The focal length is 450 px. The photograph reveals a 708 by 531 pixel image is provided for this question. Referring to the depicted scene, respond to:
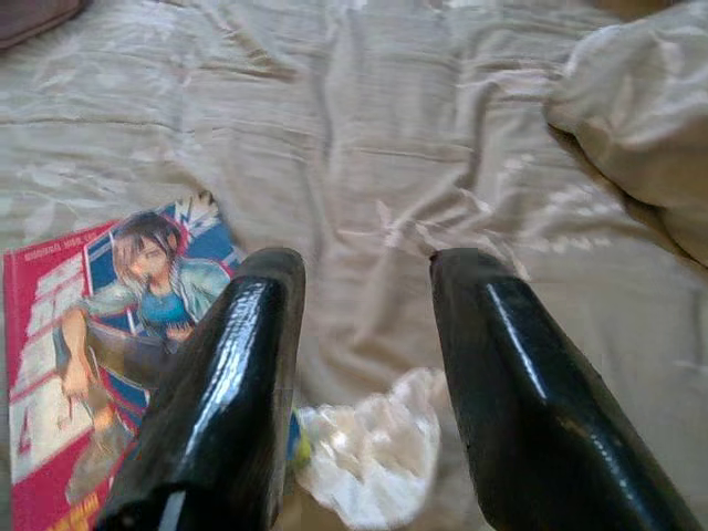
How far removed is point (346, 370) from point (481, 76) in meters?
0.35

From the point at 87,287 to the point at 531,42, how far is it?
0.50 metres

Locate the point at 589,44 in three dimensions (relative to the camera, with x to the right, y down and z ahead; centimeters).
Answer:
(23.5, -21.9, 43.9)

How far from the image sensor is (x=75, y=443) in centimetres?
22.6

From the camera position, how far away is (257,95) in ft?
1.37

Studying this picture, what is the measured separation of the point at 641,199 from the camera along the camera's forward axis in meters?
0.35

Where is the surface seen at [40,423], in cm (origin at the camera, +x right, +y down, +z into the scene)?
(-16.5, 8.4, 23.1)

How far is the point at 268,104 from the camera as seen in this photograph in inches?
16.24

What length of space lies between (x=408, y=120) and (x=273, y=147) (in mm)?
129

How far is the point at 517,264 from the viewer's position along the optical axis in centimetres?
32.5

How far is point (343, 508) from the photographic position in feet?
0.64

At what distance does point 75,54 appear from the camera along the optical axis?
0.44 metres

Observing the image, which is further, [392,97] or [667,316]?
[392,97]

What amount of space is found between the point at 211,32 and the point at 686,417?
53.3 centimetres

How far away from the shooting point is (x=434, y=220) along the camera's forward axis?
1.121 feet

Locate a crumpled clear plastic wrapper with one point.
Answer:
(364, 449)

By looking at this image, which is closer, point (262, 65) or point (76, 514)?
point (76, 514)

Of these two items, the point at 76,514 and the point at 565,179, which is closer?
the point at 76,514
